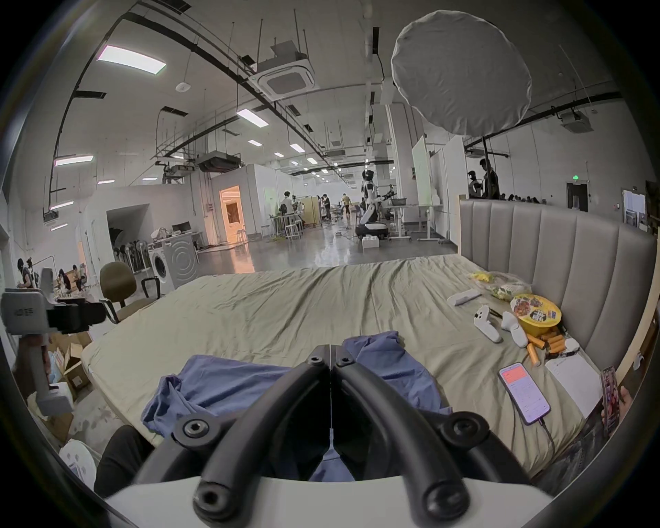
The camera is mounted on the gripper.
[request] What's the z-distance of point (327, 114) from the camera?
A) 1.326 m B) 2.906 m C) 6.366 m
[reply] C)
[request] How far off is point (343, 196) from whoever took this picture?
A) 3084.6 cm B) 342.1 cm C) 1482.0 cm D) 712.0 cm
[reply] D)
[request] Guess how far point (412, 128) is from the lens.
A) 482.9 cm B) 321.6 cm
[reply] A)
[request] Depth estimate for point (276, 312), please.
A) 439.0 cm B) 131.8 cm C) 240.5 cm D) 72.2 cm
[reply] D)
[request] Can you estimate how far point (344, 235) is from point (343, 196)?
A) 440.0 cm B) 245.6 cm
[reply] B)
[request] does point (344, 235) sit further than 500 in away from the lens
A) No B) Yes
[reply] A)
